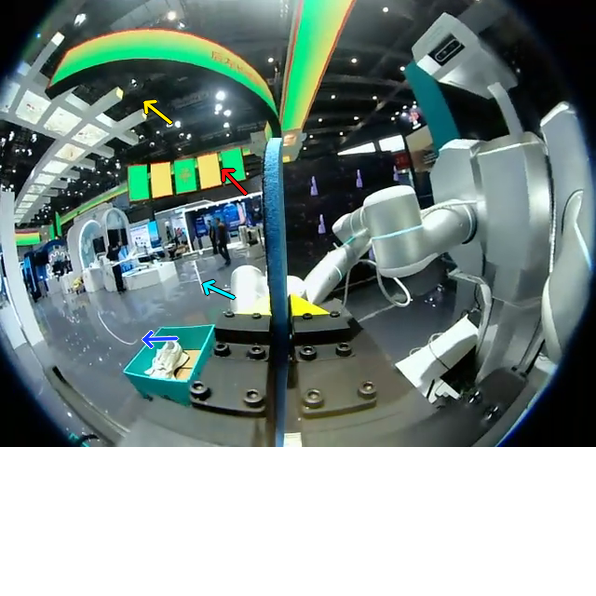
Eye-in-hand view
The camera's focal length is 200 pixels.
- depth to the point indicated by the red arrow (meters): 7.20
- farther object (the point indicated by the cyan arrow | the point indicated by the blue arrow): point indicated by the cyan arrow
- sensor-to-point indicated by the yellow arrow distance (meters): 3.84
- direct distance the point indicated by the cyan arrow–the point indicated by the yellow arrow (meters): 5.47
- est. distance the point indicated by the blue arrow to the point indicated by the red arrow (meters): 6.51
